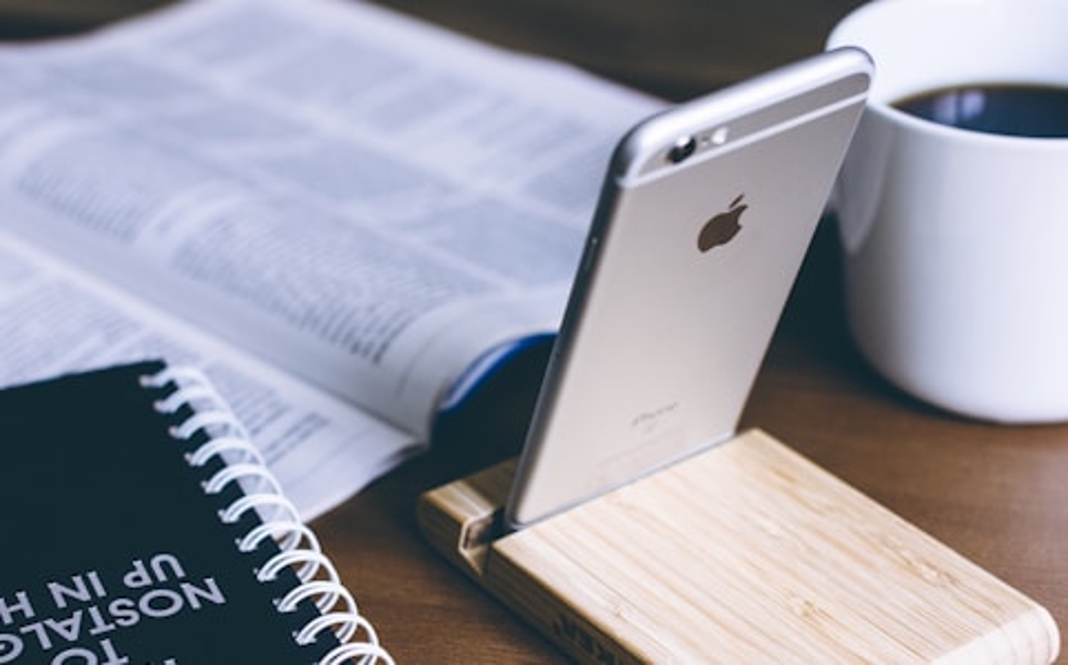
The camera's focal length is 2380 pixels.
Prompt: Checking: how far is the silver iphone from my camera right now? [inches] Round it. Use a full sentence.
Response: In this image, the depth of the silver iphone is roughly 21 inches.

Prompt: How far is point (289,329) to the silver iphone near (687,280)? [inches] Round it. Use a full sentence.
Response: The distance of point (289,329) from the silver iphone near (687,280) is about 6 inches.

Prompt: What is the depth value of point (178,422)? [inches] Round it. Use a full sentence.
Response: Point (178,422) lies at roughly 23 inches from the camera.

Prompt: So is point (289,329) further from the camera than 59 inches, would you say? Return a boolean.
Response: false

